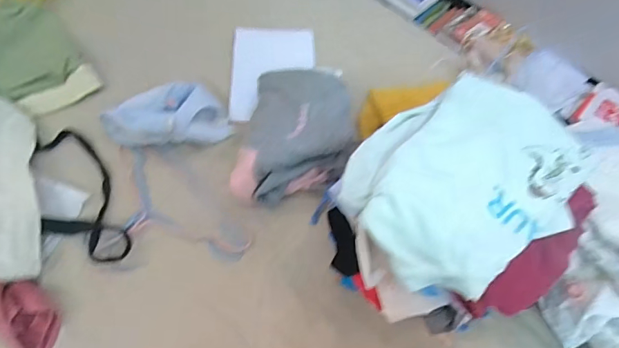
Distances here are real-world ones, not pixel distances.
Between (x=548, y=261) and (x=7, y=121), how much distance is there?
796mm

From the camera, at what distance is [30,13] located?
828mm

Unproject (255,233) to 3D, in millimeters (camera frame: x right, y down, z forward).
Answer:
(-77, 86, 596)

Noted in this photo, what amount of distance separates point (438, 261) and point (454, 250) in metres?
0.02

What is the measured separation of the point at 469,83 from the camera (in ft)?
1.38

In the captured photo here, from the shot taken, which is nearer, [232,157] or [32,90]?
[232,157]

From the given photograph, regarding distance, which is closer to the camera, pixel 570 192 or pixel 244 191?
pixel 570 192

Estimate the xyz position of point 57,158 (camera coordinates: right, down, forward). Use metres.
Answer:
(-0.400, -0.025, 0.657)

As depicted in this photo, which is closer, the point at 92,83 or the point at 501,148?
the point at 501,148

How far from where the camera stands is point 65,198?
0.61 metres

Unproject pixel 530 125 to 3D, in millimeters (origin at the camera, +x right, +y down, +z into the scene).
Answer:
(213, -47, 397)

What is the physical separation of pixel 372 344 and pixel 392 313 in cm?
13.9

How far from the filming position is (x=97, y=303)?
1.815 ft

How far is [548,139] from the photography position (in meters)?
0.39

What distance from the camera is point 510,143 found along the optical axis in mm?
394

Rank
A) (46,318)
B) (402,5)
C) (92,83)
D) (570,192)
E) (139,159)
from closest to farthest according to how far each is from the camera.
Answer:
(570,192)
(46,318)
(139,159)
(92,83)
(402,5)

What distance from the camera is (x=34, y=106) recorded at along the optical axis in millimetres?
702

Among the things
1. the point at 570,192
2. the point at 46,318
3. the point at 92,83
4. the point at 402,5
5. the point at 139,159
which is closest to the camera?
the point at 570,192

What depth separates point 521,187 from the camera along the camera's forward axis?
0.39 meters

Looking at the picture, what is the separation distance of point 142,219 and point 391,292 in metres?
0.39

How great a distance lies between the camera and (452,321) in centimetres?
41.8

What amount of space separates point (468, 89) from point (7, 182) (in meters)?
0.64

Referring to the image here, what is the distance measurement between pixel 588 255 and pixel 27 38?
38.45 inches
